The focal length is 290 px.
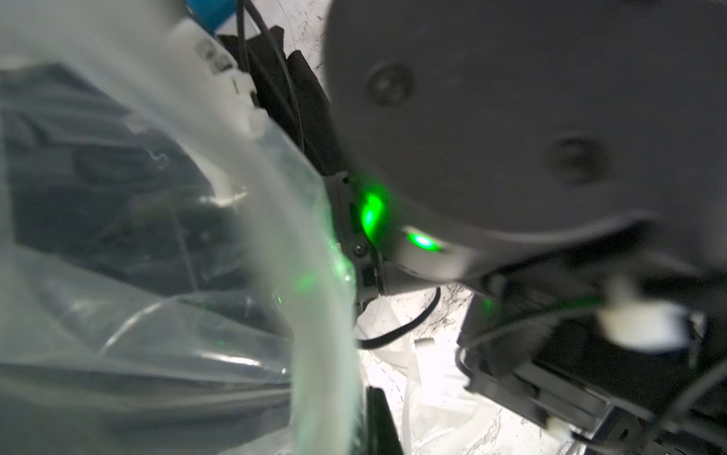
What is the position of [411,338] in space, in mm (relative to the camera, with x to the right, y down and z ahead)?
(49, 107, 298)

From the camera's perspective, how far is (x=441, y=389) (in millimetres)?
298

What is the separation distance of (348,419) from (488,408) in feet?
0.973

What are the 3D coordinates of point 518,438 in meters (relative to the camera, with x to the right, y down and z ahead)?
(0.164, 0.211, 0.307)

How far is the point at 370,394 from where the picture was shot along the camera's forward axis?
0.090 metres

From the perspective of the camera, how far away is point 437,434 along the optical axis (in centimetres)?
29.2

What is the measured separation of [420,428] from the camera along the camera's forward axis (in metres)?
0.289

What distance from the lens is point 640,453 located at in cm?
31.6

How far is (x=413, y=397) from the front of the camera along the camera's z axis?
0.957 ft

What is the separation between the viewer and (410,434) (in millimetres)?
287

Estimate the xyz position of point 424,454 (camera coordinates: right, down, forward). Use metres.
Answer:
(0.060, 0.212, 0.287)

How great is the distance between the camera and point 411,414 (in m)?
0.289

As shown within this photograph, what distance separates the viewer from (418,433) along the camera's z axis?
288mm
